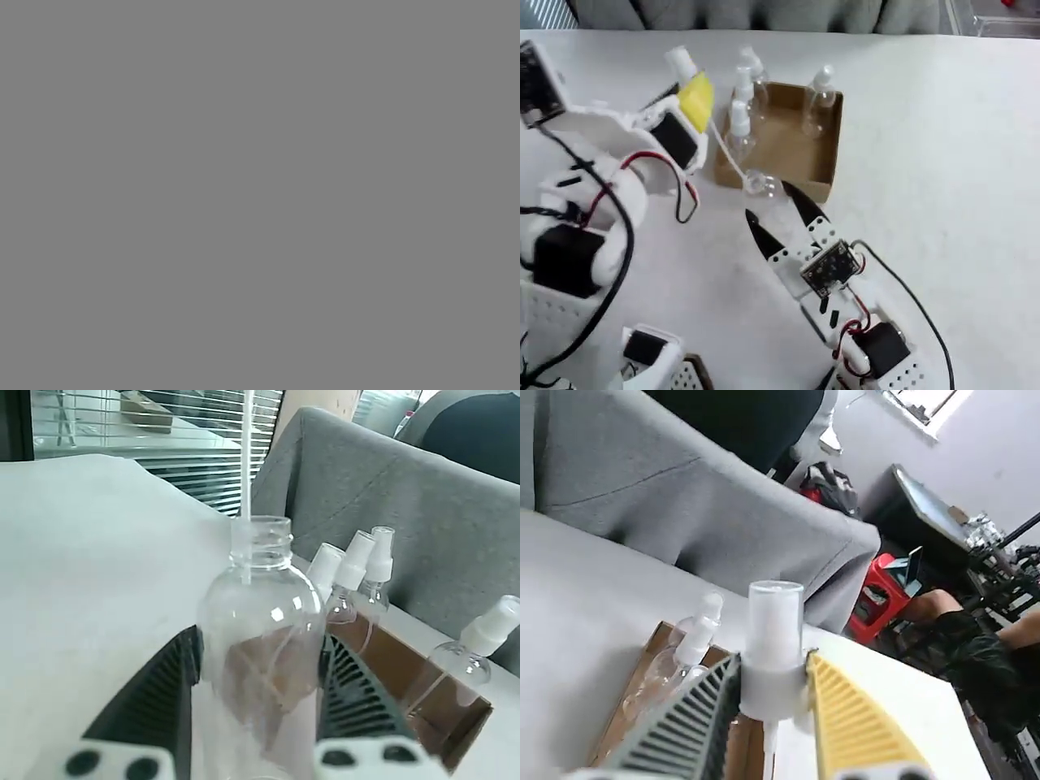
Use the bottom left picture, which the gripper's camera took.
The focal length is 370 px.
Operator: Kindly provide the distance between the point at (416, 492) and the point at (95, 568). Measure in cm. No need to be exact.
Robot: Just about 38 cm.
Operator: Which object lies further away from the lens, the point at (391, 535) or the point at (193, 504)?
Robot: That would be the point at (193, 504).
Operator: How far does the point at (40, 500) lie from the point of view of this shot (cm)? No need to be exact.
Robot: Depth: 52 cm.
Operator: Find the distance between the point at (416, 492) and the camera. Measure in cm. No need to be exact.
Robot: Maybe 43 cm.
